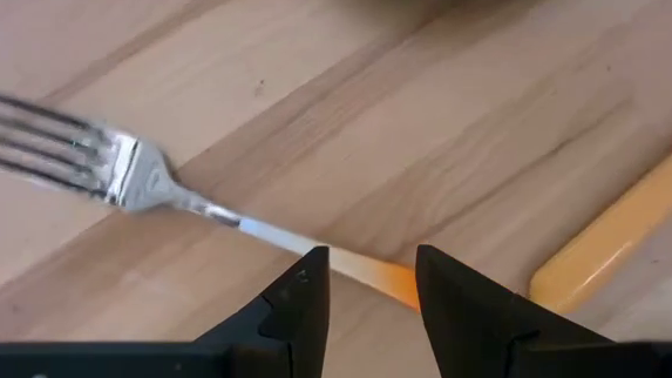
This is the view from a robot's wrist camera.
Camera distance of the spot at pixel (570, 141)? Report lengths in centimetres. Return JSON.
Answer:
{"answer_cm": 14.7}
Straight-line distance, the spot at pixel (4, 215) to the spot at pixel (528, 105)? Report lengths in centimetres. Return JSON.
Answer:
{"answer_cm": 20.1}
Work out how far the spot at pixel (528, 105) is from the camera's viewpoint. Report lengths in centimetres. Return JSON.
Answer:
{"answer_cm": 14.6}
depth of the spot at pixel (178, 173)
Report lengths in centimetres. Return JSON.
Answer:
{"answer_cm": 14.1}
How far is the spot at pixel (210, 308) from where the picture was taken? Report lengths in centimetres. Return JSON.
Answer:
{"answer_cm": 14.2}
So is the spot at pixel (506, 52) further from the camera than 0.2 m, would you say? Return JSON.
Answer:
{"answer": false}
